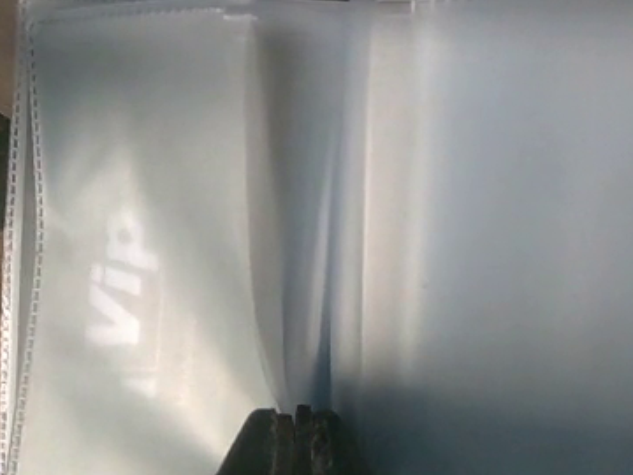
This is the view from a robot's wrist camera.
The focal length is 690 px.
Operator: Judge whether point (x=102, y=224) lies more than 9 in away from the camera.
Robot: No.
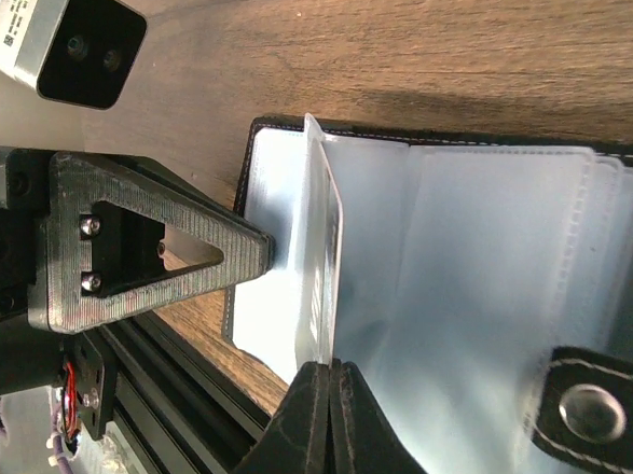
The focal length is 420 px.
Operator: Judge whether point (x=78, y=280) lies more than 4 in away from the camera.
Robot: Yes.
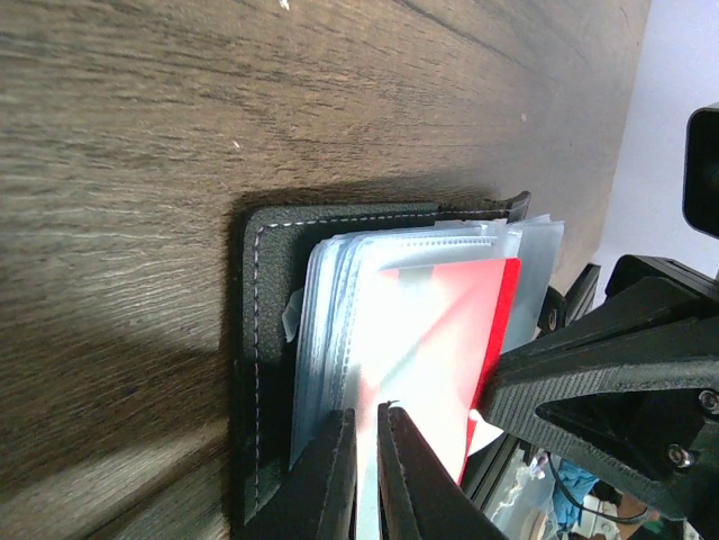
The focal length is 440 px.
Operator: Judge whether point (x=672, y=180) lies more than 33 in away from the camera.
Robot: No.
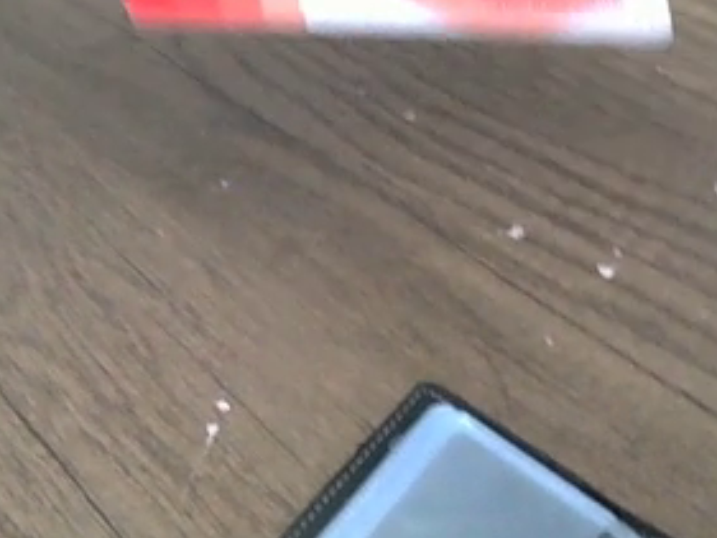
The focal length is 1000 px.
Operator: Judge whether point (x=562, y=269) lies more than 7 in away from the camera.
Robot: Yes.
